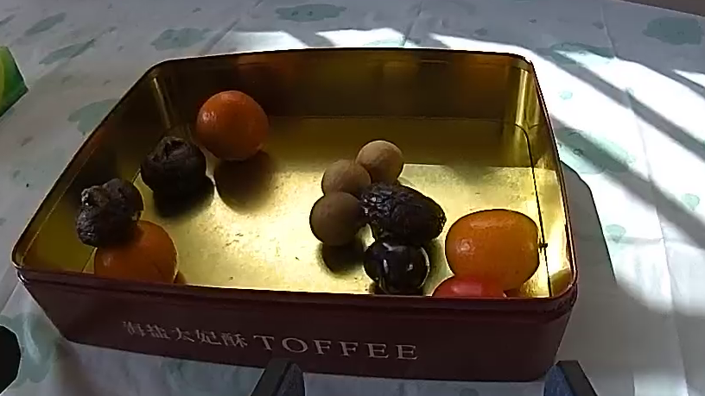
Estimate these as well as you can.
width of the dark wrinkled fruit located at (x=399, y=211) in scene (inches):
1
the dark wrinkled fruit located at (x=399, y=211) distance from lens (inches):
9
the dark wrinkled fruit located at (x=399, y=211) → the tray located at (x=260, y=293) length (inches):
3
